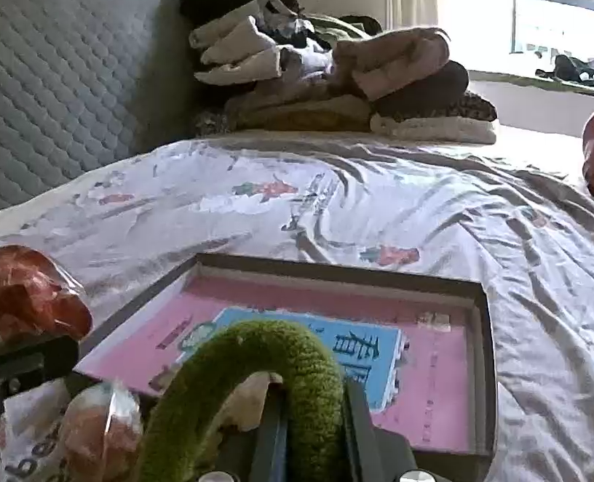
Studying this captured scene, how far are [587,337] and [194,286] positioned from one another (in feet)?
1.319

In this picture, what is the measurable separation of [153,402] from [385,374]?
0.171m

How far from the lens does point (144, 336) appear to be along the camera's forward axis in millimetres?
382

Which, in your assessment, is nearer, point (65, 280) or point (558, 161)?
point (65, 280)

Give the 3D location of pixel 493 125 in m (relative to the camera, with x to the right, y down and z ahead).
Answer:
(0.598, -0.368, 1.255)

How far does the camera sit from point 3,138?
796 millimetres

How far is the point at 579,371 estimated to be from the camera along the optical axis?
0.299 meters

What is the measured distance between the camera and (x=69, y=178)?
39.07 inches

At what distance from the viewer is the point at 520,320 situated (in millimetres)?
387

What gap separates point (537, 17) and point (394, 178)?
123.71 inches

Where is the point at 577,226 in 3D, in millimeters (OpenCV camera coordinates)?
(430, -31, 592)

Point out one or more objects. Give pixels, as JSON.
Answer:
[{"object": "fuzzy green fabric ring", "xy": [250, 398]}]

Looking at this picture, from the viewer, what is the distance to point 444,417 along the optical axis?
272 millimetres

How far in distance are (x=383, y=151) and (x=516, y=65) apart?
2.493 m

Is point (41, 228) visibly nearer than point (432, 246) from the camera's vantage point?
No

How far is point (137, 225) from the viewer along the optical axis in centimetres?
63.9

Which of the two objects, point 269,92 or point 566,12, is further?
point 566,12

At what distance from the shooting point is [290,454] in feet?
0.304
